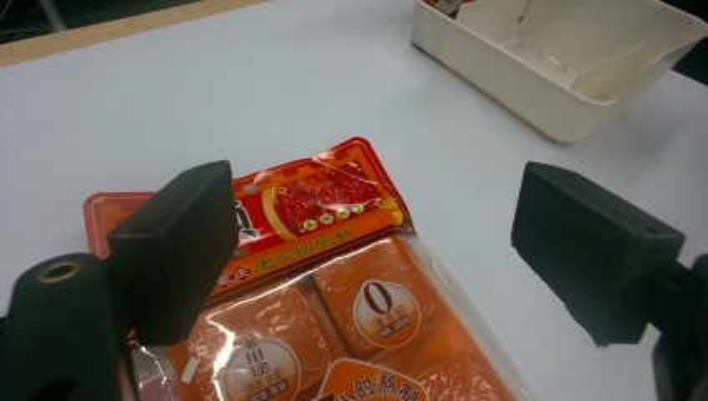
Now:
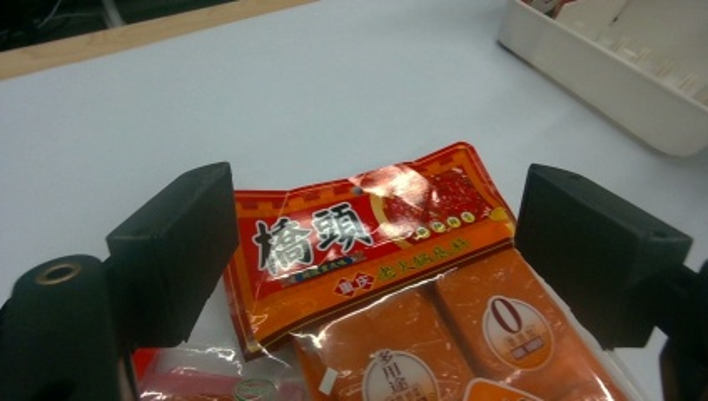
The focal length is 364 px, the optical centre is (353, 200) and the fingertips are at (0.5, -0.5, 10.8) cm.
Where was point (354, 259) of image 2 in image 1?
[237, 254]
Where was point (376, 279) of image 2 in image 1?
[254, 271]
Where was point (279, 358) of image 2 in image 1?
[149, 351]
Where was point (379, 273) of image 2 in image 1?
[259, 265]
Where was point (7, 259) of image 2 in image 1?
out of view
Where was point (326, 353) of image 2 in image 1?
[191, 343]
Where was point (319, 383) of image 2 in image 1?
[182, 373]
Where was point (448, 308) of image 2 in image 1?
[321, 294]
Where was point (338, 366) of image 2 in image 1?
[201, 356]
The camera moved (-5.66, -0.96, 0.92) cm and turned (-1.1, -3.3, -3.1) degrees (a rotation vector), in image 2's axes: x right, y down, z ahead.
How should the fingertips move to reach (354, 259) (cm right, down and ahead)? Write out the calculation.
Same point in image 1: (237, 254)
Lens distortion: small
Corrected for the turn = (237, 254) rotated by (1.1, 3.3, 3.1) degrees = (257, 240)
Shift in x = 257 - 354 = -97 px
Pixels from centre = 257 - 353 = -96 px
Depth = (focal length · move right - pixels from centre · move ahead) / shift = (364 · (-5.66) - (-96) · 0.92) / (-97) = (-2060.24 - (-88.32)) / (-97) = -1971.92 / (-97) = 20.3 cm
Right of the camera = (x - centre x) · depth / focal length = (354 - 353) · 20.3 / 364 = 0.1 cm
Down from the camera = (y - centre y) · depth / focal length = (259 - 200) · 20.3 / 364 = 3.3 cm
From the fingertips = (right, down, depth) - fingertips = (0.1, 3.3, 20.3) - (0.5, -0.5, 10.8) = (-0.4, 3.8, 9.5) cm
If I closed now, would that point be between the fingertips? no
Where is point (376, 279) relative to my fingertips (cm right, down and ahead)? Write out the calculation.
Same point in image 1: (254, 271)
Lens distortion: small
Corrected for the turn = (254, 271) rotated by (1.1, 3.3, 3.1) degrees = (273, 258)
Shift in x = 273 - 376 = -103 px
Pixels from centre = 273 - 353 = -80 px
Depth = (focal length · move right - pixels from centre · move ahead) / shift = (364 · (-5.66) - (-80) · 0.92) / (-103) = (-2060.24 - (-73.6)) / (-103) = -1986.64 / (-103) = 19.3 cm
Right of the camera = (x - centre x) · depth / focal length = (376 - 353) · 19.3 / 364 = 1.2 cm
Down from the camera = (y - centre y) · depth / focal length = (279 - 200) · 19.3 / 364 = 4.2 cm
From the fingertips = (right, down, depth) - fingertips = (1.2, 4.2, 19.3) - (0.5, -0.5, 10.8) = (0.7, 4.7, 8.5) cm
If I closed now, would that point be between the fingertips? no
